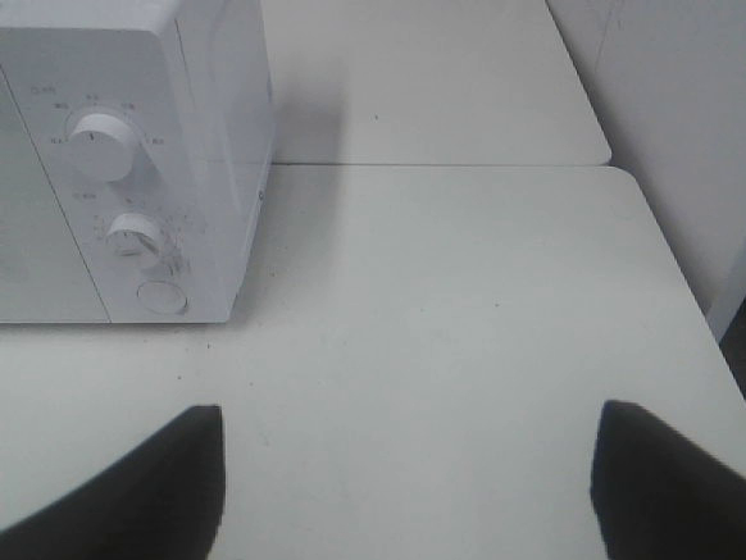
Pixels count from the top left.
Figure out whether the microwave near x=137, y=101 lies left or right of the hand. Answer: left
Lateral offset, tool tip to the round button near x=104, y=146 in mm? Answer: left 174 millimeters
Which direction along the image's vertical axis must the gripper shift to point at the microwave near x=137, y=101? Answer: up
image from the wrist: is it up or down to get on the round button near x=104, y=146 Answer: up
